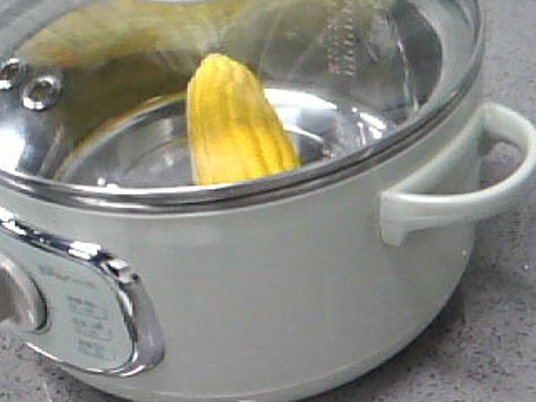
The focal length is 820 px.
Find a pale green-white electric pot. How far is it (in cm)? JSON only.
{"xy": [235, 283], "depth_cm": 30.5}
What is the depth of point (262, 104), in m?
0.406
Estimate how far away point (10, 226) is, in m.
0.313
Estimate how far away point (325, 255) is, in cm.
30.7
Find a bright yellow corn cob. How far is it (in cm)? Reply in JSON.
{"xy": [235, 123], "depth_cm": 38.8}
